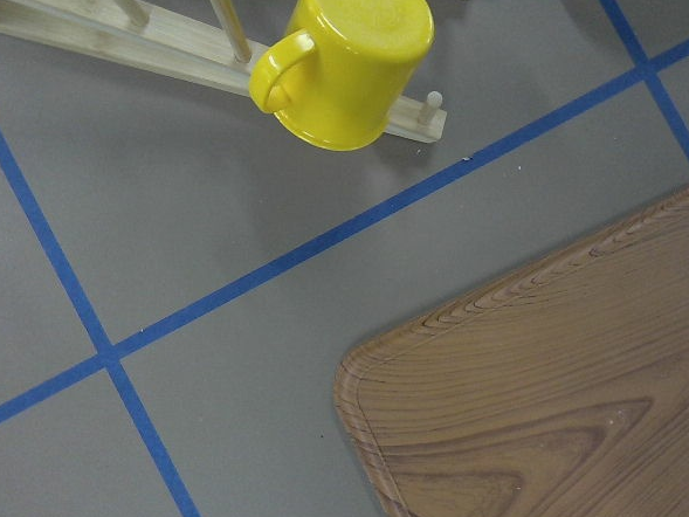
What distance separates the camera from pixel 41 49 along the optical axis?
35.3 centimetres

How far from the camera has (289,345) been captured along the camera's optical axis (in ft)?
1.152

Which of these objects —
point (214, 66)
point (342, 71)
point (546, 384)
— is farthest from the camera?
point (546, 384)

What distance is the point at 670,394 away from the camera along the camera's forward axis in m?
0.343

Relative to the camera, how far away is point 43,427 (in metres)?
0.347

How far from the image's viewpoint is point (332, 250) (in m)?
0.354

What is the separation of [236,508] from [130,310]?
14.4cm

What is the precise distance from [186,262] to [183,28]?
0.141 metres

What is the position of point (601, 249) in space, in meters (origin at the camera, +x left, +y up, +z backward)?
(-0.163, 0.006, -0.344)

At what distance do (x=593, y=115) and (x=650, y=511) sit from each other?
258 mm

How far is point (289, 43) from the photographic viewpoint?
0.251 m

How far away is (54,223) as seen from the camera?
350mm

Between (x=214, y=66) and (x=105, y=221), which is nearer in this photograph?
(x=214, y=66)

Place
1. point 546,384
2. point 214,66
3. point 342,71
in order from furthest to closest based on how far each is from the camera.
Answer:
point 546,384 → point 214,66 → point 342,71

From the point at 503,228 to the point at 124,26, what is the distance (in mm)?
255

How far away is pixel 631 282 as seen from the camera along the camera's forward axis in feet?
1.127

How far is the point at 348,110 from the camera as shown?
0.894 feet

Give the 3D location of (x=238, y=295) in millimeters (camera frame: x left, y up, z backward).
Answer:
(69, -24, -352)

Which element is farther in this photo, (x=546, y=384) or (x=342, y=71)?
(x=546, y=384)

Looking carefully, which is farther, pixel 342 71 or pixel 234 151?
pixel 234 151

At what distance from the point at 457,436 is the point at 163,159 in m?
0.259

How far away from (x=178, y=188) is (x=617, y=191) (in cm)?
28.8

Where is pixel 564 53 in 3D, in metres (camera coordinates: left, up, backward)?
(-0.147, 0.137, -0.361)
